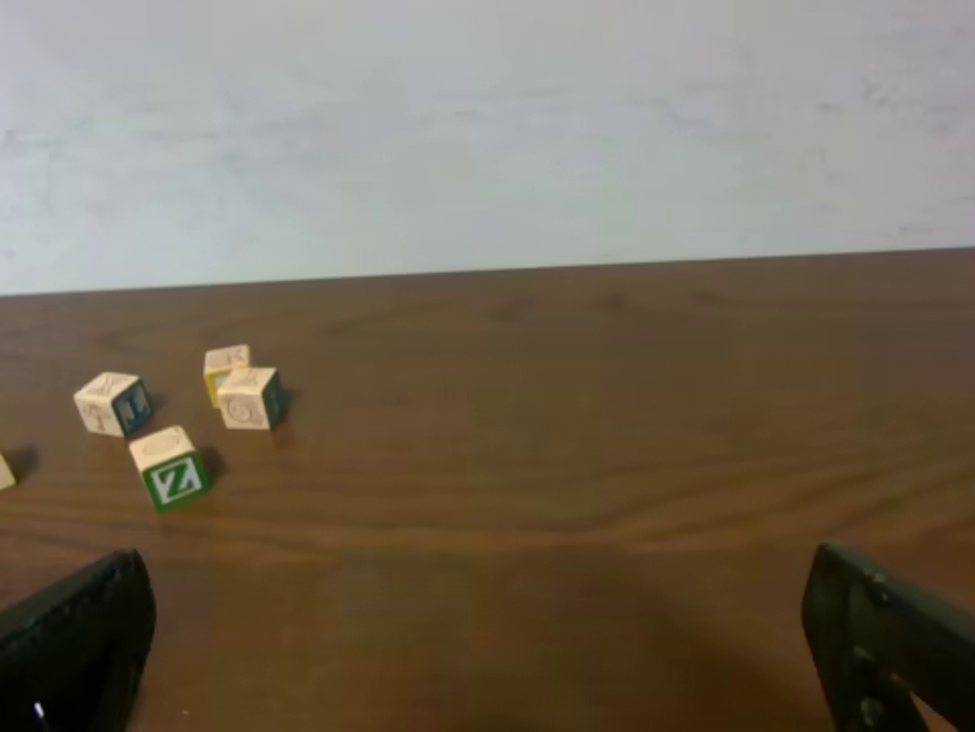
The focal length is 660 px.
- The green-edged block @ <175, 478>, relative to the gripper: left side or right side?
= left
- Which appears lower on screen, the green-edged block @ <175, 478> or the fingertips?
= The fingertips.
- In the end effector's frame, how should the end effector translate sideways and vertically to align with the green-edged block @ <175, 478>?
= Left 161 millimetres / down 136 millimetres.
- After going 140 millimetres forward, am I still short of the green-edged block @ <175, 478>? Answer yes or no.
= Yes.
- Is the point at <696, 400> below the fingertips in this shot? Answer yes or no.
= No.
